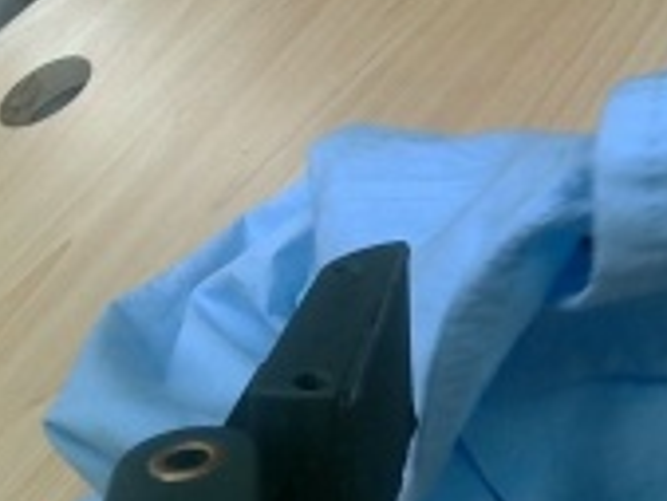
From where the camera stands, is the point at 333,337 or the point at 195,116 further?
the point at 195,116

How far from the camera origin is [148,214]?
347 millimetres

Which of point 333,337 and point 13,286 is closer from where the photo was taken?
point 333,337

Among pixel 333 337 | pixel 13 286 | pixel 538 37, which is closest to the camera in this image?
pixel 333 337

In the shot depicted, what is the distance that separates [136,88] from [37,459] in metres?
0.186

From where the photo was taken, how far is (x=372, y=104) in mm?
336

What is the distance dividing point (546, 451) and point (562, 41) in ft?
0.660

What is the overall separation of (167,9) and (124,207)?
0.452ft

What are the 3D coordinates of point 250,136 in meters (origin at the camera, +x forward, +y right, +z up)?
(0.353, -0.031, 0.046)

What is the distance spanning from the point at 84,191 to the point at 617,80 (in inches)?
8.63

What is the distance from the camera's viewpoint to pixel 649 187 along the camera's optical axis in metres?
0.088

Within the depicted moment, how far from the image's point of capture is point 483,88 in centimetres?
31.6

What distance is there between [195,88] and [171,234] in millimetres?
88

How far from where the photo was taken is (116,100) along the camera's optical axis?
41.1 cm

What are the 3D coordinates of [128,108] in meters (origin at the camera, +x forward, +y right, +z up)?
(0.404, -0.088, 0.063)

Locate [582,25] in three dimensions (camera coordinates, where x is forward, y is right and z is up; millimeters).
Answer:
(316, 95, 86)

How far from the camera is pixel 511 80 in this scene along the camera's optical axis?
0.311m

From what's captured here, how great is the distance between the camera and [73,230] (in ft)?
1.182

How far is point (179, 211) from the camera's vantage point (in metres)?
0.340

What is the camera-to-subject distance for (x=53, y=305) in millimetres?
335

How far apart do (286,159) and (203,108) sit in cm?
6.3

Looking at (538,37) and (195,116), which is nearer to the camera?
(538,37)

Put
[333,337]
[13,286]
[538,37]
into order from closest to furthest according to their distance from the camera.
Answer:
[333,337], [538,37], [13,286]
